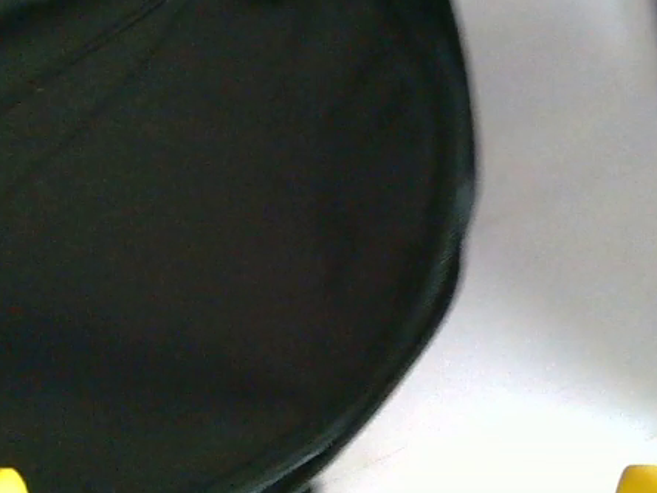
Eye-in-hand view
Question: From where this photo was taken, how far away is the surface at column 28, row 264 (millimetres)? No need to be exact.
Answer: 227 mm

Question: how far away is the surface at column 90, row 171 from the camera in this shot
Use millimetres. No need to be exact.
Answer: 241 mm

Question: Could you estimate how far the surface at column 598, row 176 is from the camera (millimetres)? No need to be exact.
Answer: 294 mm

